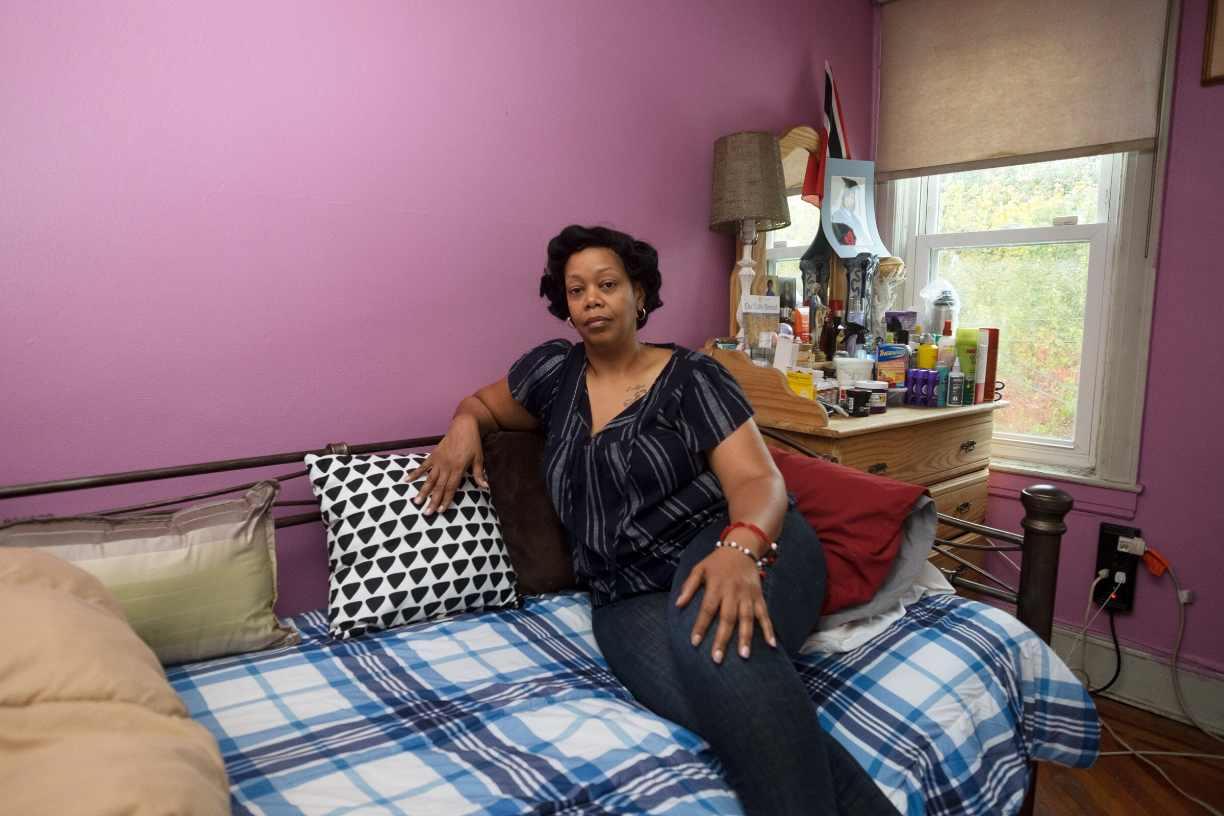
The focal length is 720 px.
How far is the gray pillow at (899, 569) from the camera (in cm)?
141.7
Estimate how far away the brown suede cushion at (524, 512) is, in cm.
162.0
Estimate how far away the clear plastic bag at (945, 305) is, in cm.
262.1
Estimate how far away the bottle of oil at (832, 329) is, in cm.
256.2
